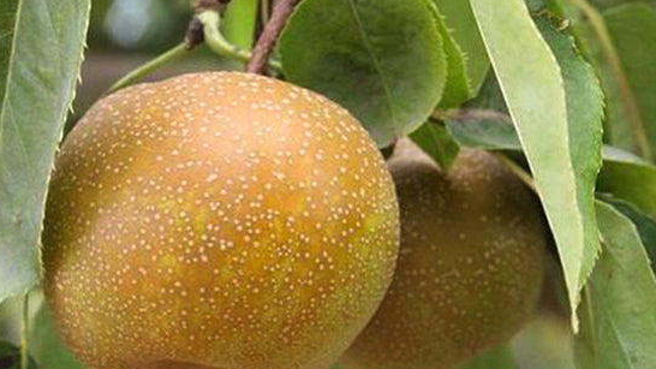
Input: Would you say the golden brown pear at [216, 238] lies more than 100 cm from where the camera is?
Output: no
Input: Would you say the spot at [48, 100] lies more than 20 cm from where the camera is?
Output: yes
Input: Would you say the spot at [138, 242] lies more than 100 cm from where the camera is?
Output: no
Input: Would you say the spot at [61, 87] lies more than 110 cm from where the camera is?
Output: no
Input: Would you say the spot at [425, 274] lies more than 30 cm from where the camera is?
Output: yes
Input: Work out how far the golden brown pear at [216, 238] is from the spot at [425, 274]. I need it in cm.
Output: 7.9
